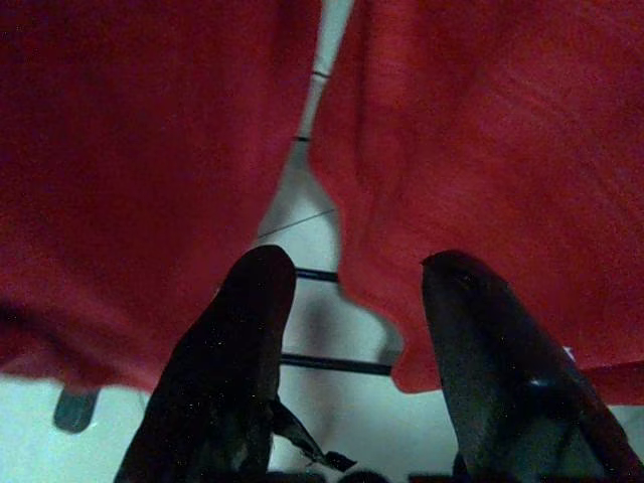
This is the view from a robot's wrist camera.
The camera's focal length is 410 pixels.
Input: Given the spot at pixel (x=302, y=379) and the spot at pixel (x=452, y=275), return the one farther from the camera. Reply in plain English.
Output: The spot at pixel (x=302, y=379) is farther.
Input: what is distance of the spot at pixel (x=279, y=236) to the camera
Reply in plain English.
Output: I'd say 0.730 m.
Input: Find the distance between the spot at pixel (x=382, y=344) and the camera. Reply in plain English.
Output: 0.685 m.
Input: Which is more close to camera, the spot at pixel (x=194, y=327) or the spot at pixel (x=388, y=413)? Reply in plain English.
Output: It looks like the spot at pixel (x=194, y=327) is nearer.
